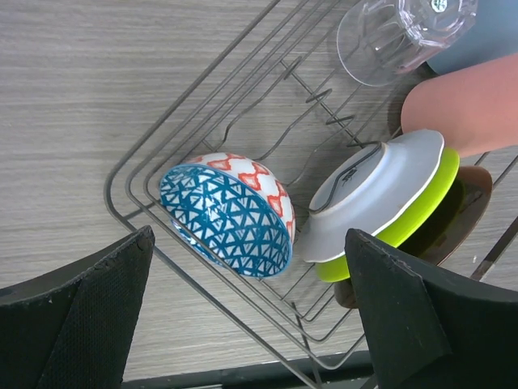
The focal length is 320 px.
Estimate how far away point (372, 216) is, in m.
0.21
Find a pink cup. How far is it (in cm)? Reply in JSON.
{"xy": [468, 104], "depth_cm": 25.3}
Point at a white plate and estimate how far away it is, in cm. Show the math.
Location: (373, 194)
Edges: (301, 254), (442, 137)
Apparent span = sqrt((442 - 301)^2 + (254 - 137)^2) = 183 px
Real span ≈ 13.5 cm
Depth = focal length * real span / apparent span = 320 * 13.5 / 183 = 23.6 cm
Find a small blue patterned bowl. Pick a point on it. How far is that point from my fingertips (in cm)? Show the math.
Where the fingertips would meet: pixel (252, 235), depth ≈ 14.9 cm
Small blue patterned bowl: pixel (235, 222), depth ≈ 29.9 cm
Ahead = object depth - fingertip depth = 29.9 - 14.9 = 15.0 cm
Right of the fingertips ≈ -2.0 cm
Down from the fingertips ≈ 0.6 cm
Straight-line distance = sqrt(ahead^2 + right^2 + down^2) = sqrt(15.0^2 + (-2.0)^2 + 0.6^2) = 15.1 cm
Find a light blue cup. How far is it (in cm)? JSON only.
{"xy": [491, 40], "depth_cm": 26.8}
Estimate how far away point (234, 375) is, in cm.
33.7
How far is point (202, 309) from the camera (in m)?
0.33
